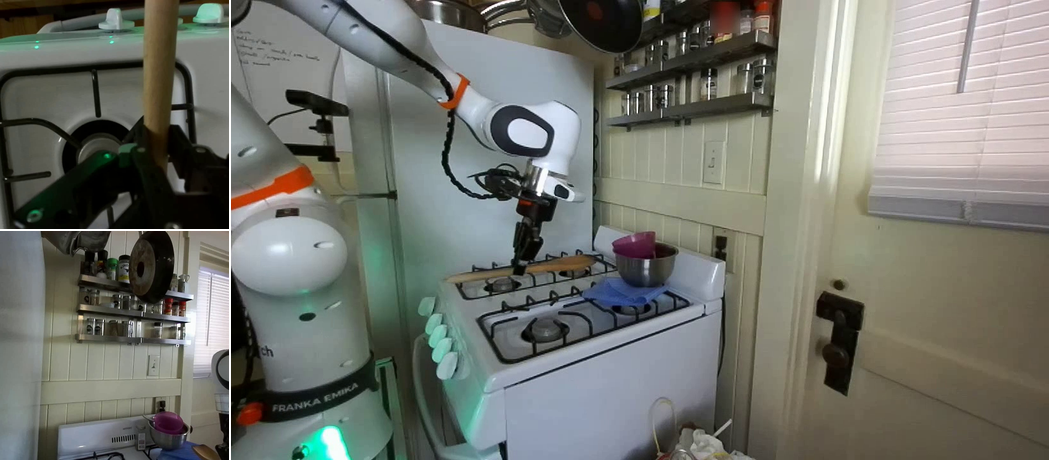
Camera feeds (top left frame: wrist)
The distance separating the control knobs seen at <115, 20> and the black grate seen at <94, 67> is roughly 8.5 centimetres.
The direct distance between the surface at <192, 170> and the surface at <89, 90> works out to 19.2 centimetres.
The direct distance between the surface at <126, 66> and the surface at <45, 206> works out to 21.6 centimetres.
Looking through the camera, the black grate seen at <94, 67> is about 27.1 centimetres away.
